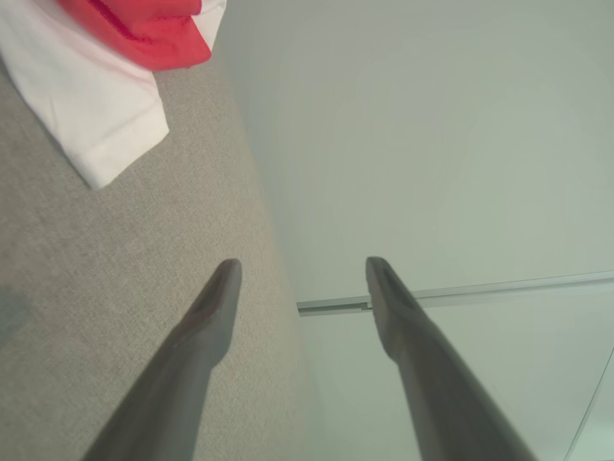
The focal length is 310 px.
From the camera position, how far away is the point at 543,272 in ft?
2.662

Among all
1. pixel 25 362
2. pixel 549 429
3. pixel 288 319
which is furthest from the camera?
pixel 549 429

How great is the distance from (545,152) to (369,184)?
385 millimetres

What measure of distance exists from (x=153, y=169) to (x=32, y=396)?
12.9 cm

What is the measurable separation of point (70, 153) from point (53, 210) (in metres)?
0.026

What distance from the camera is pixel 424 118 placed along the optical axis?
0.669 metres

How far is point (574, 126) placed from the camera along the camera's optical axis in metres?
0.642

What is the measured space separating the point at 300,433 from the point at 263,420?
0.158m

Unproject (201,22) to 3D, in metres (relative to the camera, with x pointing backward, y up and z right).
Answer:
(-0.203, 0.133, -0.068)

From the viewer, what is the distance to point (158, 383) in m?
0.061

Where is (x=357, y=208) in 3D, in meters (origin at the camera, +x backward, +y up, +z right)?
(-0.781, 0.054, 0.123)

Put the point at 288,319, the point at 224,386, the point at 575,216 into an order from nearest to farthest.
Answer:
the point at 224,386, the point at 288,319, the point at 575,216

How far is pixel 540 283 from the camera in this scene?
825mm

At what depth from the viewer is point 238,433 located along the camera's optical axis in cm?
24.9

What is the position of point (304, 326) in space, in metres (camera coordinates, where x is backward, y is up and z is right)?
(-0.995, -0.309, -0.010)

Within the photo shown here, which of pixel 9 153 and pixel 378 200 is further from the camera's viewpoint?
pixel 378 200

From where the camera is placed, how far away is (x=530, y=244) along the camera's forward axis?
78.1 cm

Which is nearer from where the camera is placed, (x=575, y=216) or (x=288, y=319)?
(x=288, y=319)

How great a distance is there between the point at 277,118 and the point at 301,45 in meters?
0.146

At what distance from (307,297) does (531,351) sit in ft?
2.344

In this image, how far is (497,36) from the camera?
23.02 inches

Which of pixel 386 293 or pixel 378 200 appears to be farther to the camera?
pixel 378 200

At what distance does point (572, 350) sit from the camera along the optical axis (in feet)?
3.002
